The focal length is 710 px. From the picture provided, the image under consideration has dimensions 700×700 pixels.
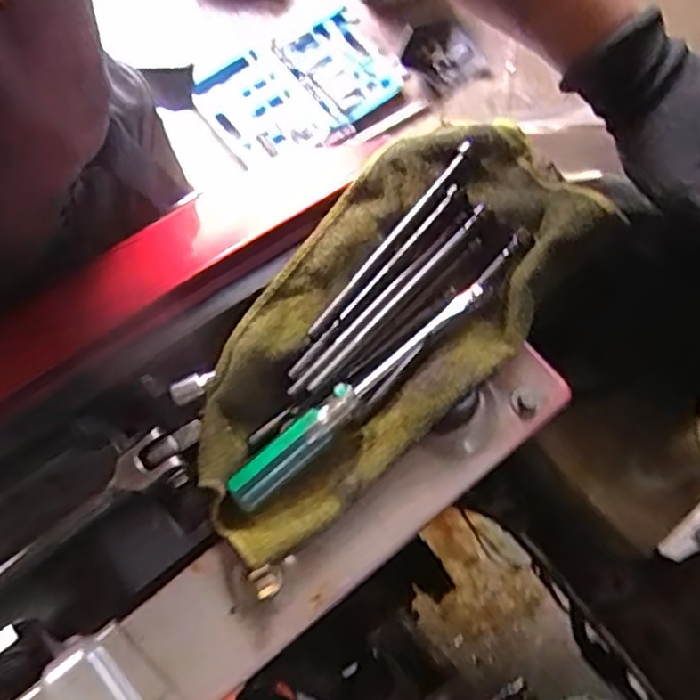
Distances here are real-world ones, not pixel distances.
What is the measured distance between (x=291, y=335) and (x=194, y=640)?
0.178 metres

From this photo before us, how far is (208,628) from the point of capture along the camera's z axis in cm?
37.7

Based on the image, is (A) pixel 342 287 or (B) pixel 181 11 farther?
(B) pixel 181 11

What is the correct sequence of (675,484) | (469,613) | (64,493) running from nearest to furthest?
(64,493) < (675,484) < (469,613)

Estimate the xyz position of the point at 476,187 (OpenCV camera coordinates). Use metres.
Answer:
(0.074, -0.096, 0.430)

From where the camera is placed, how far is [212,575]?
15.19 inches

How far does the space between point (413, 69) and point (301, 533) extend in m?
1.375

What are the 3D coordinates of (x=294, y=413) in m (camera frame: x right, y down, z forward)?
(-0.032, 0.036, 0.398)

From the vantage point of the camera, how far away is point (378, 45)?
1563 mm

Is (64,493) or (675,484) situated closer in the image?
(64,493)

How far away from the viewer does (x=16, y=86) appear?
300 mm

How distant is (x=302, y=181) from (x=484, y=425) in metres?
1.159

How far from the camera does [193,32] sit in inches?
62.74

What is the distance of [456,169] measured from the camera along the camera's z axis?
0.430 meters

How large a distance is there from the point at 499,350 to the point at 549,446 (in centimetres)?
18.6

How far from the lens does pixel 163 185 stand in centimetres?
60.1

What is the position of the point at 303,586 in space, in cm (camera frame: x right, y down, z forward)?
(-2.6, 13.1, 38.5)

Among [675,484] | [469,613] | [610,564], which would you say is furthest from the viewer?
[469,613]

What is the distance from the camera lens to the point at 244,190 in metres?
1.472

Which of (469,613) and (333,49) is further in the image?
(333,49)

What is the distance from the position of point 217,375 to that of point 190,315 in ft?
0.159

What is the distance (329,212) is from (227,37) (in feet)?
4.315

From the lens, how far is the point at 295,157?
1.491 meters
